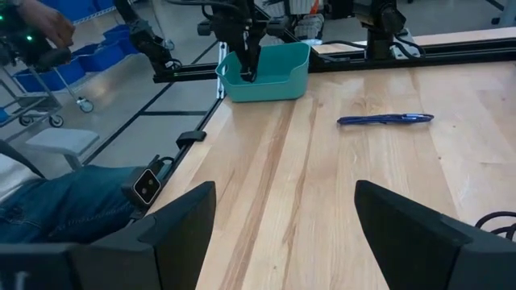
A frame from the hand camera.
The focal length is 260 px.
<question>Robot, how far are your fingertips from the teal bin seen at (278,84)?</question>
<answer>I estimate 44.7 centimeters.</answer>
